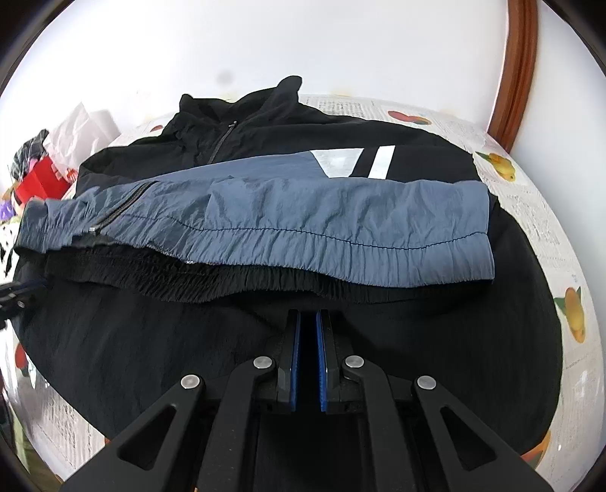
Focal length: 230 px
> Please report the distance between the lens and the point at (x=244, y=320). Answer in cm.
12.4 cm.
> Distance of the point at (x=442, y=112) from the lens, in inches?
14.3 in.
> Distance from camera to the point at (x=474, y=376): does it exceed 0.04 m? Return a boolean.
True
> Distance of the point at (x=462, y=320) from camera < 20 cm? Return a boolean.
True
